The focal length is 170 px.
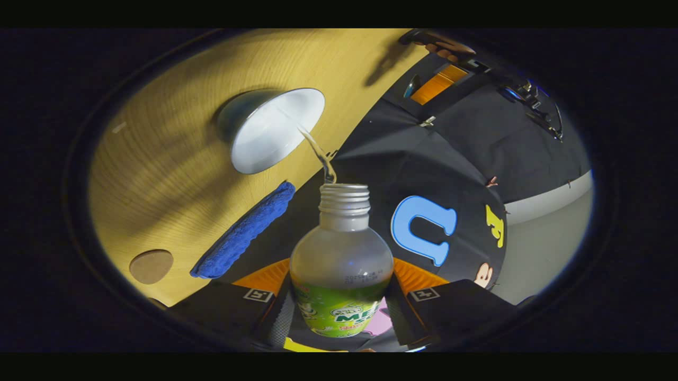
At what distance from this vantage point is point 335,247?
0.279 feet

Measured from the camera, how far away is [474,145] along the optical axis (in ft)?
1.267

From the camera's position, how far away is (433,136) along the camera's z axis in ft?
1.516

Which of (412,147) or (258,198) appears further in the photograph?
(412,147)

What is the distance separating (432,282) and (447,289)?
1.6 centimetres

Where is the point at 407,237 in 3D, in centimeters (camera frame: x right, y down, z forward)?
(22.2, 16.1, 51.7)

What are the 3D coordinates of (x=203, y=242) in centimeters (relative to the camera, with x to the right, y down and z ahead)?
(-20.4, 8.0, 18.0)

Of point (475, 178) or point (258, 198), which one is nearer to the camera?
point (258, 198)

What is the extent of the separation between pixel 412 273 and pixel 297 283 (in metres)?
0.074

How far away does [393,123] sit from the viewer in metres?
0.530

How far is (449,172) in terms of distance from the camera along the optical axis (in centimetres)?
44.8

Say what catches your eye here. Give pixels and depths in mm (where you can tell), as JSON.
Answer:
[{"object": "round coaster", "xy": [151, 266]}, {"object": "open teacup", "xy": [275, 129]}, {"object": "water bottle", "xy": [341, 275]}, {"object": "blue cloth", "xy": [243, 233], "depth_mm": 268}]

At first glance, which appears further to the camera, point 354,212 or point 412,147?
point 412,147

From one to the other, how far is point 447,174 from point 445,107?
0.269m

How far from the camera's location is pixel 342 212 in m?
0.092

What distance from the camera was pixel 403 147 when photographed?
0.533m

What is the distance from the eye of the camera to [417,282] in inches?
3.20

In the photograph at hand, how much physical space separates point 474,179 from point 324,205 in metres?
0.522
